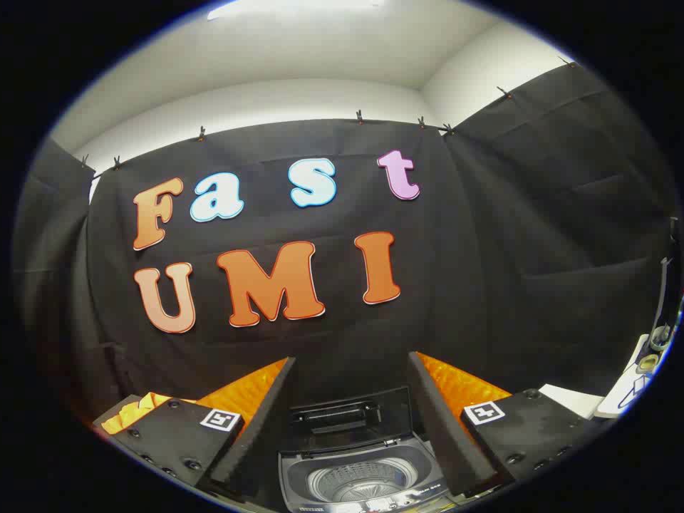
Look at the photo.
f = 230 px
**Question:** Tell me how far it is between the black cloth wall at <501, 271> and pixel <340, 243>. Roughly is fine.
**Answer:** 80 centimetres.

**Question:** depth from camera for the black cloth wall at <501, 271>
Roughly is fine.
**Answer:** 92 centimetres.

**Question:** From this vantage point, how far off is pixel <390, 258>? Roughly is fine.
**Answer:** 96 centimetres.

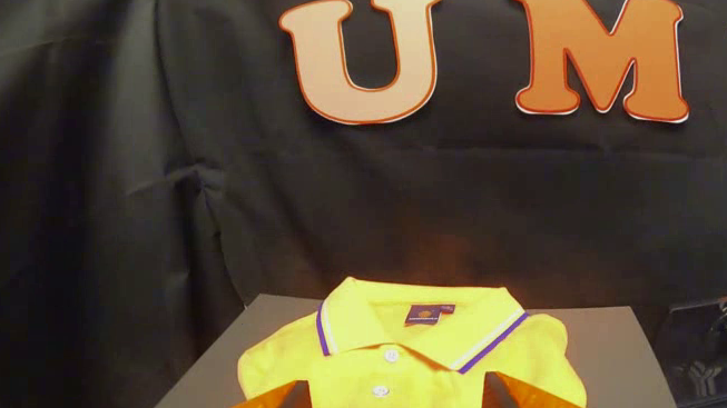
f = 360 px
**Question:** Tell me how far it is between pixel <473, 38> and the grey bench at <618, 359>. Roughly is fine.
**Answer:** 63 centimetres.

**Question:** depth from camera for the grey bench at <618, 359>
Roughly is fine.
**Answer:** 24 centimetres.

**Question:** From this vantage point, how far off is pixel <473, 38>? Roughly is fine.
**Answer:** 59 centimetres.

